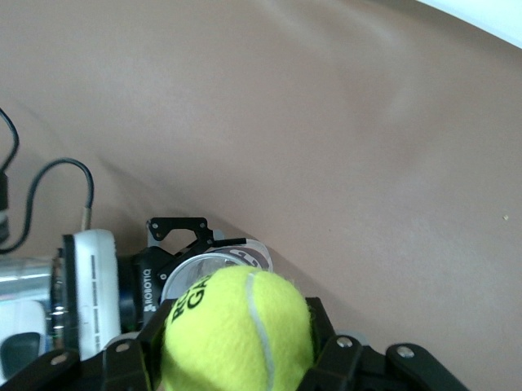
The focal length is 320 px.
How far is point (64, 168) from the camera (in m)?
0.483
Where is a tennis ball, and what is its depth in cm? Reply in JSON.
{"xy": [238, 329], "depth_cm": 11.9}
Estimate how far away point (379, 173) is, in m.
0.422
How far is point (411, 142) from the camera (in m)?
0.418
